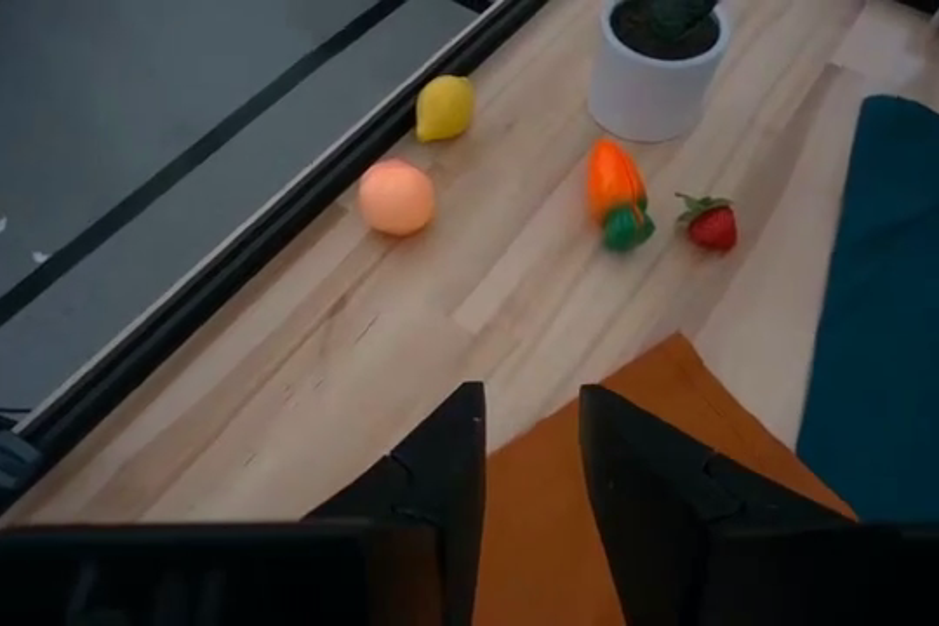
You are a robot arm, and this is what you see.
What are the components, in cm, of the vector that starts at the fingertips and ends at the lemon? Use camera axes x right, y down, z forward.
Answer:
(-3.8, -19.3, 32.3)
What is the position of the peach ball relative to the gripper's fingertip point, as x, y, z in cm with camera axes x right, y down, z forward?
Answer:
(-6.9, -11.0, 27.5)
